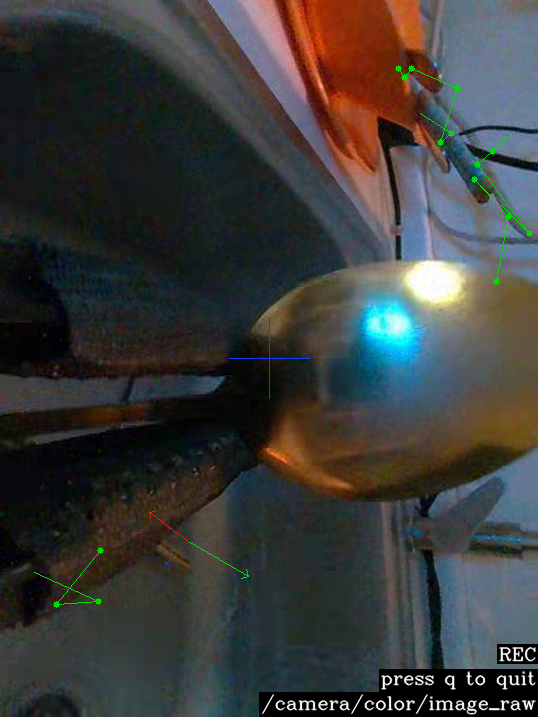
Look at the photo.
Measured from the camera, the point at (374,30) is 10.7 inches away.
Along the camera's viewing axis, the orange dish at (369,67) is 11.6 inches out.
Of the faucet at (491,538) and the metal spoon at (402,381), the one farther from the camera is the faucet.
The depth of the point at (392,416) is 3.1 inches.
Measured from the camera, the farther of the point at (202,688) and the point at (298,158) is the point at (202,688).
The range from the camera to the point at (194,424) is 3.2 inches.
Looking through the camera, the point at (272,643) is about 14.8 inches away.
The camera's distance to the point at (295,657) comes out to 14.3 inches.
